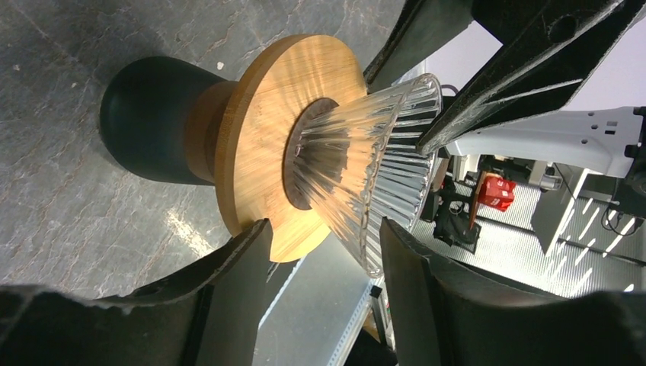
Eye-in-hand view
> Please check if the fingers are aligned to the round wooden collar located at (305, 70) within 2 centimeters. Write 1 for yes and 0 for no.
0
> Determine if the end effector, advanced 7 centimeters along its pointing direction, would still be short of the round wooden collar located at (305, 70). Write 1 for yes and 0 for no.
0
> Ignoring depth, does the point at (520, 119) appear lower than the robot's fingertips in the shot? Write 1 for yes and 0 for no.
0
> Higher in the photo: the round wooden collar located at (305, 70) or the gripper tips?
the round wooden collar located at (305, 70)
